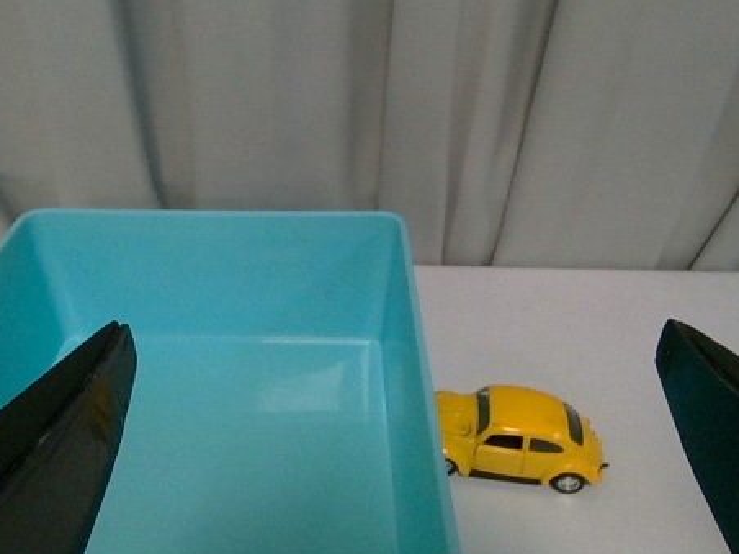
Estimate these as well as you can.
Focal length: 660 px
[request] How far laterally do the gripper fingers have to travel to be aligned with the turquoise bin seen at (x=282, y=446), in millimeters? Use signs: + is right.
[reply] -35
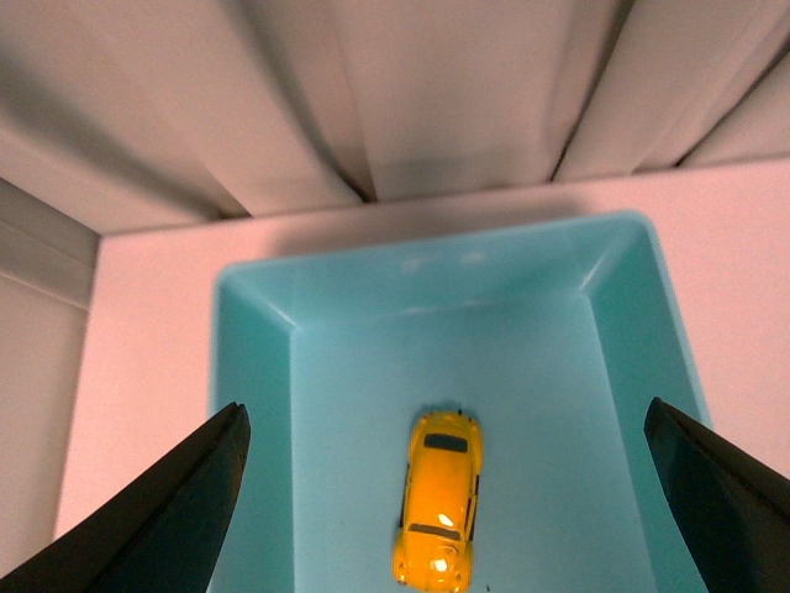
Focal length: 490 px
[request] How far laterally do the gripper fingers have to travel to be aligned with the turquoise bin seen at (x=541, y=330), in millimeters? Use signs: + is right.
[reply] +97
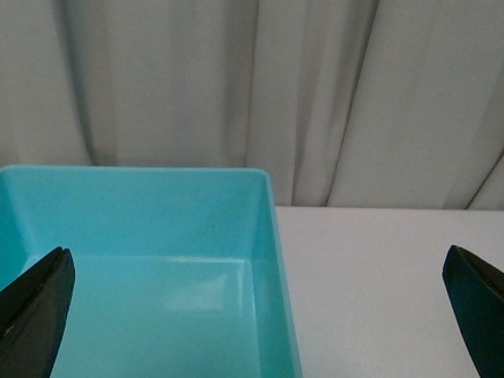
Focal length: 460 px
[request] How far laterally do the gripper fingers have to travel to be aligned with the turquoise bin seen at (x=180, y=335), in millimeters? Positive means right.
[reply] -33
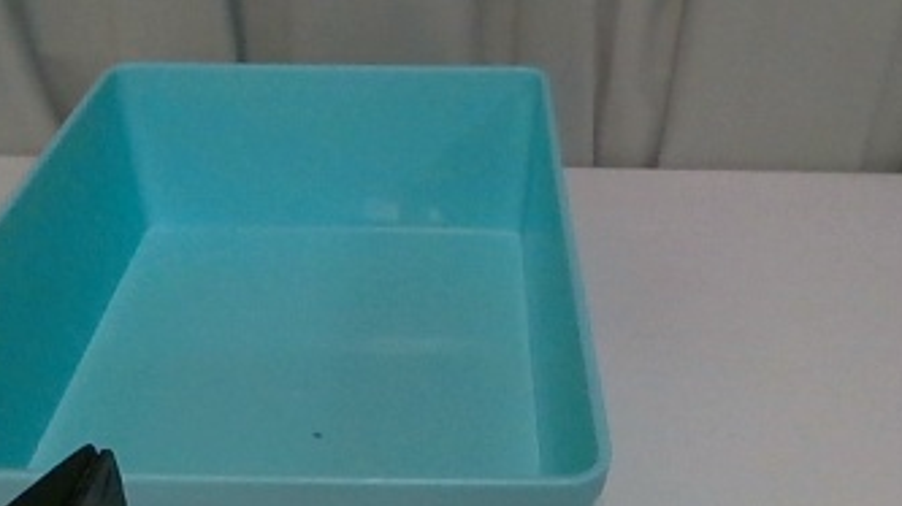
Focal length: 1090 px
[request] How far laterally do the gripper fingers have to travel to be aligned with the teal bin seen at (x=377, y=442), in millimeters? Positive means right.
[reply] -36
